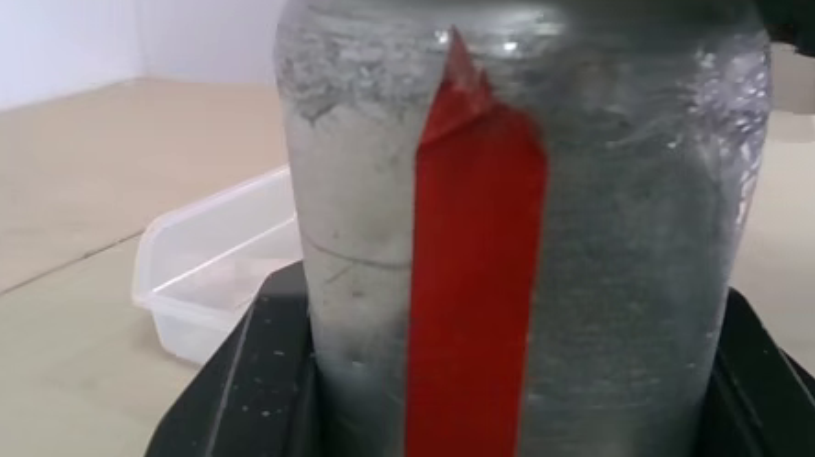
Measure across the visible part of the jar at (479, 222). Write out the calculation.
Real size ≈ 3.8 cm
Edge pixels: (303, 238), (745, 198)
Size in pixels = √((745 - 303)² + (238 - 198)²) = 444 px
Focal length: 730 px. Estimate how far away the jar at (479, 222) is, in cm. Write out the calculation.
Depth = focal length × real size / size in pixels = 730 × 3.8 / 444 = 6.2 cm
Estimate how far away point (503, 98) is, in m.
0.054
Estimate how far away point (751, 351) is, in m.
0.070
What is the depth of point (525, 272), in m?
0.056
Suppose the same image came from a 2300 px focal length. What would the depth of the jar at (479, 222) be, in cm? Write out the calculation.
Depth = focal length × real size / size in pixels = 2300 × 3.8 / 444 = 19.7 cm
